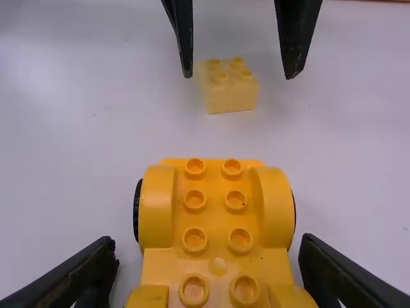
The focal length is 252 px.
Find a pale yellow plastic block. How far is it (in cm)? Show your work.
Pixel: (227, 96)
Opposite edges: (200, 87), (258, 82)
Apparent size = √((258 − 200)² + (87 − 82)²) = 58 px
Actual size ≈ 3.7 cm
Distance from the camera = focal length × actual size ÷ apparent size = 252 × 3.7 ÷ 58 = 16.1 cm
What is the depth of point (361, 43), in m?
0.247
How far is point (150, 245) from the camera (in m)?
0.080
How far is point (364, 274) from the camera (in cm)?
6.3
